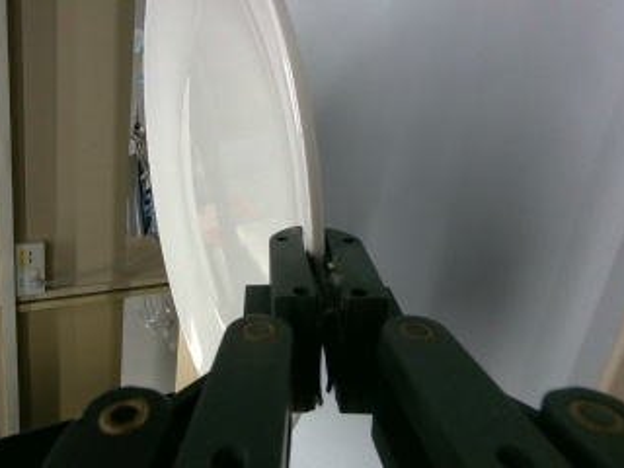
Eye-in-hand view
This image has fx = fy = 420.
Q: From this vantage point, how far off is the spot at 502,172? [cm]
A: 16.0 centimetres
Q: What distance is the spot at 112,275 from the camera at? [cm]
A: 143.6 centimetres
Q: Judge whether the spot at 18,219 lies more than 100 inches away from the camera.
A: No
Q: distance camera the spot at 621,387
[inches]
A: 5.3 inches
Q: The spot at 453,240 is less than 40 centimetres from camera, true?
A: Yes
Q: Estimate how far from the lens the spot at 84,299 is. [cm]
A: 138.2 centimetres
